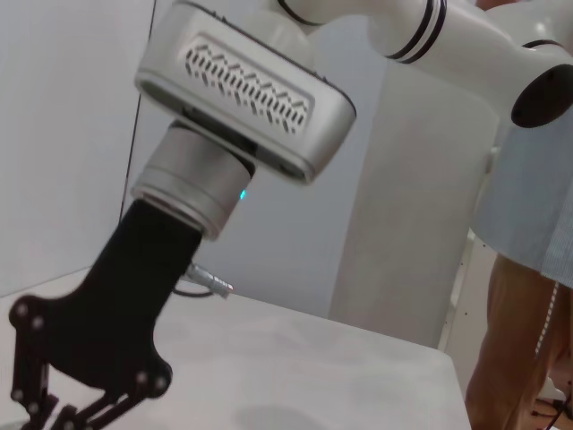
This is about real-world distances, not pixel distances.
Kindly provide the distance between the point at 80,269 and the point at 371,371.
46.4 cm
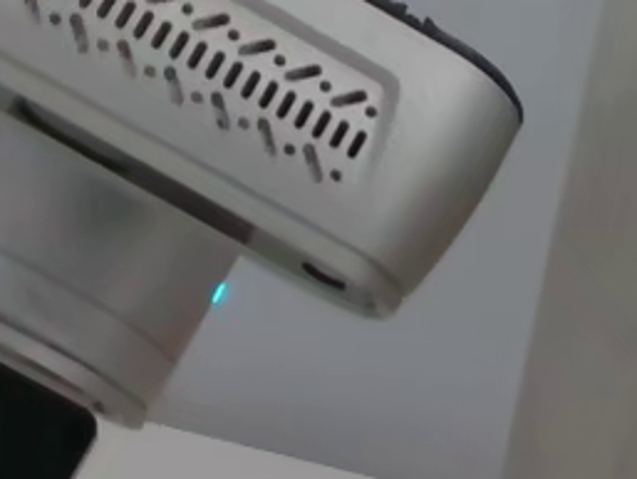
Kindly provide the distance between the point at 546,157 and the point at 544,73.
5.0 cm
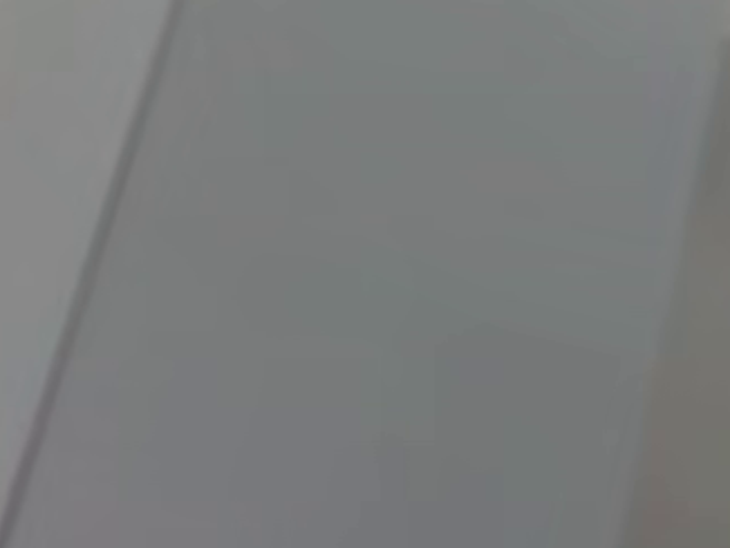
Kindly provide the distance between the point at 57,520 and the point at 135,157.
24.1 cm
